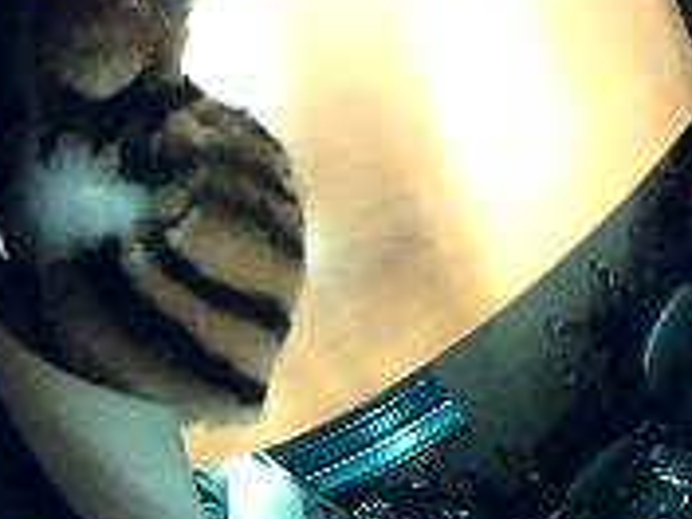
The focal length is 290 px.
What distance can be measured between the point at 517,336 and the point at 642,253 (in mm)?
1163

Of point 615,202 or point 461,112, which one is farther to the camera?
point 615,202

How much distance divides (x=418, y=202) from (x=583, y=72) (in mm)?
324

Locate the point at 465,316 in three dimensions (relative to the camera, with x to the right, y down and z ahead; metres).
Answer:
(0.124, 0.068, 0.315)

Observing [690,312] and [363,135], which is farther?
[690,312]

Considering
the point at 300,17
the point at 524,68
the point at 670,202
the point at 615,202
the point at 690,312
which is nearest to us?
the point at 300,17

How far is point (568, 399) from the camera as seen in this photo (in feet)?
4.704

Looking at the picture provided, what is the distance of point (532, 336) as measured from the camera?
1.292m

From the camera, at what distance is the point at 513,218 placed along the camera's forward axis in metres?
0.297

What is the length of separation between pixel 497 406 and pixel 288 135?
159.3 centimetres

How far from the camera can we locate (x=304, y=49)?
0.240 meters

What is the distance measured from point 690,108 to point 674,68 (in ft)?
0.391

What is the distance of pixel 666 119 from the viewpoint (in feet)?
0.963

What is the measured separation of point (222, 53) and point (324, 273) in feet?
0.718

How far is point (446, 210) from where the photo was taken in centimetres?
28.7

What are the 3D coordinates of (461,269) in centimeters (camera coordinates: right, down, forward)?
(11.8, 1.4, 30.2)

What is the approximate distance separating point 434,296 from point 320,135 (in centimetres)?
19.3

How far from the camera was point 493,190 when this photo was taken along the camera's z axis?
0.287 metres

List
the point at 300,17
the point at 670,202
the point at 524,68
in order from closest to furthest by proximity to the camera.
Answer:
1. the point at 300,17
2. the point at 524,68
3. the point at 670,202

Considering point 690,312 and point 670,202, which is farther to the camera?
point 670,202

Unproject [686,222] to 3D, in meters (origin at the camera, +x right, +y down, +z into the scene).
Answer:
(2.282, -0.048, 1.138)

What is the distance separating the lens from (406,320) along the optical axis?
0.308 m

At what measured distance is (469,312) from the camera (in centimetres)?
31.5
